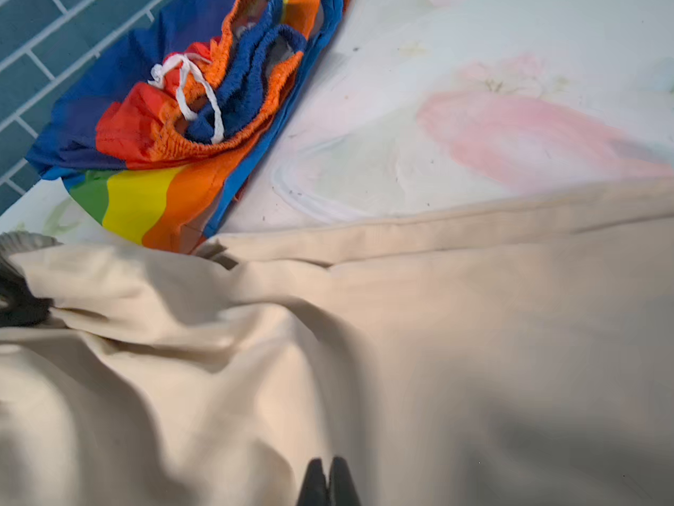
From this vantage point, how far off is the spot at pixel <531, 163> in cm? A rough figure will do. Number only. 24
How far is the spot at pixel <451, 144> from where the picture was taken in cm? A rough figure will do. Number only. 27
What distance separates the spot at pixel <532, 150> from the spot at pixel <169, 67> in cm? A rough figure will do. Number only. 32
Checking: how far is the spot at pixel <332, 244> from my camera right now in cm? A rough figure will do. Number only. 24
